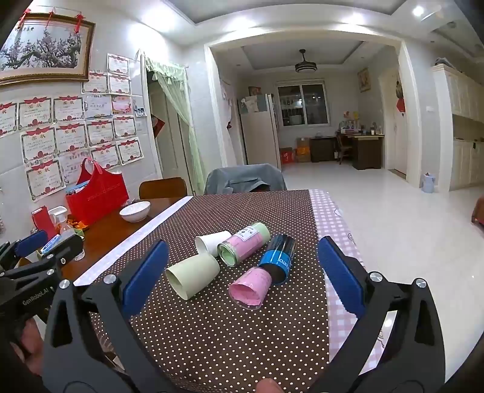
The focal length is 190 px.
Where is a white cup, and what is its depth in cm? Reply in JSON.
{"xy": [205, 243], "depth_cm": 43.5}
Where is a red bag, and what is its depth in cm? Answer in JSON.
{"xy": [105, 194], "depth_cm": 89.6}
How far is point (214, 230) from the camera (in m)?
0.622
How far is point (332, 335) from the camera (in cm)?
20.2
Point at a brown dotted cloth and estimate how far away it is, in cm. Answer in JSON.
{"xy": [210, 344], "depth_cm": 22.4}
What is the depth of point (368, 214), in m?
1.805
